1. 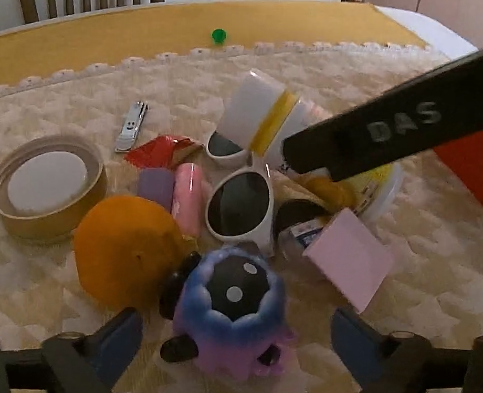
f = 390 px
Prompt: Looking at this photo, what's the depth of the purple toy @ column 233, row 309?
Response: ~139 millimeters

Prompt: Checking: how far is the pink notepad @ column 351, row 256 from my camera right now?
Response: ~193 millimeters

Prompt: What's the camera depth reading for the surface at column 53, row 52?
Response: ~383 millimeters

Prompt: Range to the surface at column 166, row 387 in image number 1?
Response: ~158 millimeters

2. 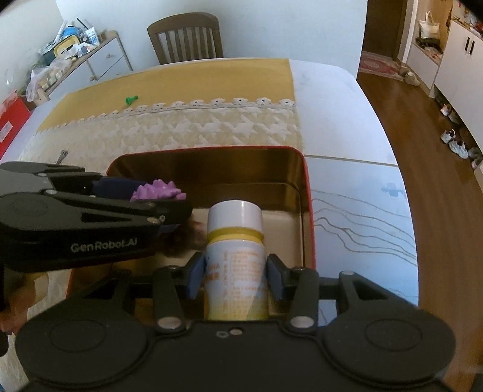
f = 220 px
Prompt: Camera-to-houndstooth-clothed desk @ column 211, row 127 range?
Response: ~290 millimeters

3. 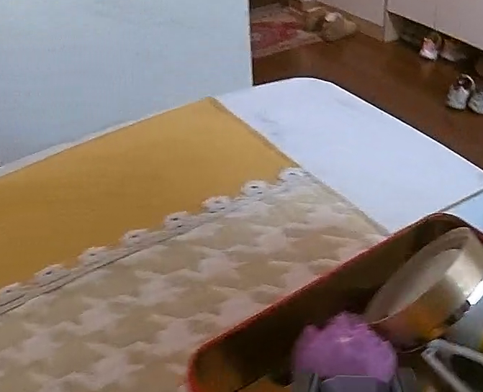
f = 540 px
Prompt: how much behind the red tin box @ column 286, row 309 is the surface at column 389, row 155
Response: ~206 millimeters

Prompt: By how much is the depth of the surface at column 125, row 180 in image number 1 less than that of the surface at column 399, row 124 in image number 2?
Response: 1019 millimeters

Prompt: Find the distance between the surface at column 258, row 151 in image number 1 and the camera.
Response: ~217 millimeters

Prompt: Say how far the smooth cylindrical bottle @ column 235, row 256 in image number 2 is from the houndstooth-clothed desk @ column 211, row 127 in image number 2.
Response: ~217 millimeters

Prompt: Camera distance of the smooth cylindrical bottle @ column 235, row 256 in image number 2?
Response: ~124 millimeters

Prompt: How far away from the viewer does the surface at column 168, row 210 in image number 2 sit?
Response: ~139 millimeters

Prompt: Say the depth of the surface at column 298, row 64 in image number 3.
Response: ~2461 millimeters

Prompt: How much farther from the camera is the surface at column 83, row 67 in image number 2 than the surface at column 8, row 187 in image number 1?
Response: 479 millimeters

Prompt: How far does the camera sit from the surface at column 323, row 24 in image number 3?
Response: ~2677 millimeters

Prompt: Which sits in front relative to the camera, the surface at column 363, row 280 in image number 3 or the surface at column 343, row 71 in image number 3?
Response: the surface at column 363, row 280 in image number 3

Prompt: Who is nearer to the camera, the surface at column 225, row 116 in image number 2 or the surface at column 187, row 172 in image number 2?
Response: the surface at column 187, row 172 in image number 2

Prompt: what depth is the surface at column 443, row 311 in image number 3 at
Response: ~242 millimeters

